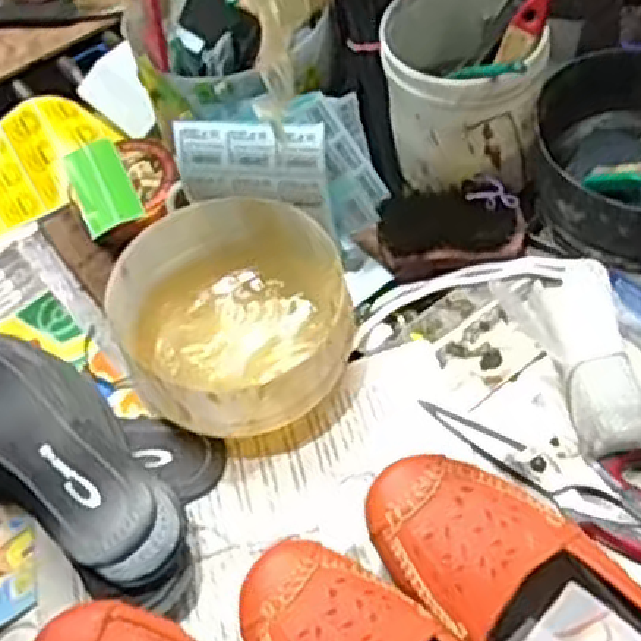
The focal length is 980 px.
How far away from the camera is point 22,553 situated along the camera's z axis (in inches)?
24.64

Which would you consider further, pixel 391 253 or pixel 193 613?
pixel 391 253

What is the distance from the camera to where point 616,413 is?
58.0cm

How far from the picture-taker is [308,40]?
2.241 ft

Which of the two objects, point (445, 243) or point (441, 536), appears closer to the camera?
point (441, 536)

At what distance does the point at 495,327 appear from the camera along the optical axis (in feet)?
2.202

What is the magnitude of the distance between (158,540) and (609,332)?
29.9 cm

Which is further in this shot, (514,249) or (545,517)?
(514,249)

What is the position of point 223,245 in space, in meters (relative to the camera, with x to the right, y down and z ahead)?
(-0.067, -0.052, 0.681)

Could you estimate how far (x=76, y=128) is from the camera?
0.818 meters

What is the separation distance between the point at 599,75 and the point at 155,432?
41.2 centimetres

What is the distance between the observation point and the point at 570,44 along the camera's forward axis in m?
0.700

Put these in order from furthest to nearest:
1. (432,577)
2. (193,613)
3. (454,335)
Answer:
(454,335) > (193,613) > (432,577)

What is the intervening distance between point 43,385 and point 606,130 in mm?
443

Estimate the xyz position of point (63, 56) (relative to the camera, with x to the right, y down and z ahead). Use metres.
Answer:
(-0.238, -0.246, 0.917)

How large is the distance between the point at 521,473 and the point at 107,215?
361 millimetres

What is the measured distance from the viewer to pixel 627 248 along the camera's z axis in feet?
2.078

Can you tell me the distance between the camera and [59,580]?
1.996ft

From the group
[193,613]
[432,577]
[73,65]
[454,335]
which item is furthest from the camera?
[73,65]

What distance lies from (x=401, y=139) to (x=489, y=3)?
0.388 feet

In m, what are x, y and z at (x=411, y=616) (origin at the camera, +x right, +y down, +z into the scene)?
(0.048, 0.153, 0.519)

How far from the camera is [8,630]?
59.7 cm

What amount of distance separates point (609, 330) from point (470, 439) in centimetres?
11.2
